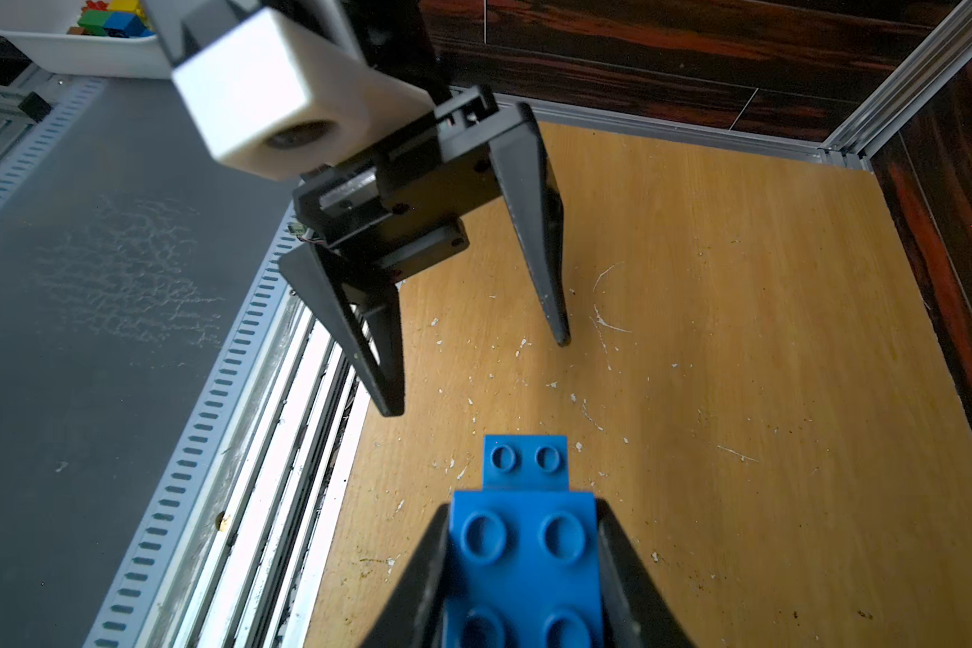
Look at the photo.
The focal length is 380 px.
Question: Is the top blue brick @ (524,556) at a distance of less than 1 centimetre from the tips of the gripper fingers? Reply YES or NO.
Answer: NO

